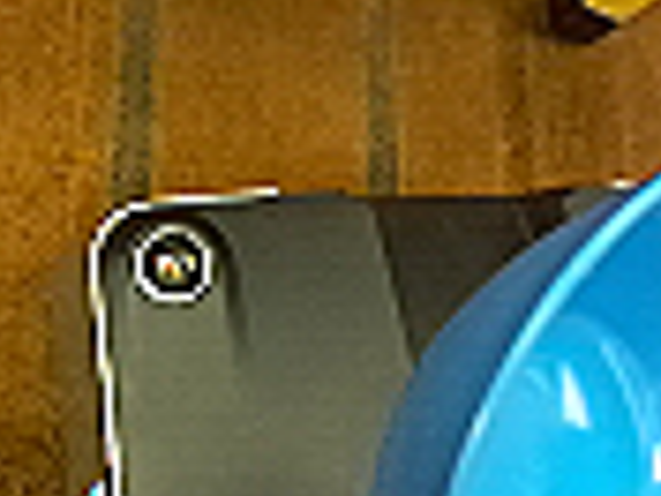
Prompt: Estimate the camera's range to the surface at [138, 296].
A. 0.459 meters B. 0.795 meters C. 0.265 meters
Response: A

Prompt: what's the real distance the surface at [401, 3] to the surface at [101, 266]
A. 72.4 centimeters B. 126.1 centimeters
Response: A

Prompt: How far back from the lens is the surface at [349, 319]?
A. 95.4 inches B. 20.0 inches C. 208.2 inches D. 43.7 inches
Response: B

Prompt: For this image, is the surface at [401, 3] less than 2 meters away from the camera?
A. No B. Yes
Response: B

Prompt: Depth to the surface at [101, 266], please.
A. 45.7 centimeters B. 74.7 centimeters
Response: A

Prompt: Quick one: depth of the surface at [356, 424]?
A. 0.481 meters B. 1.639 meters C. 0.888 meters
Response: A

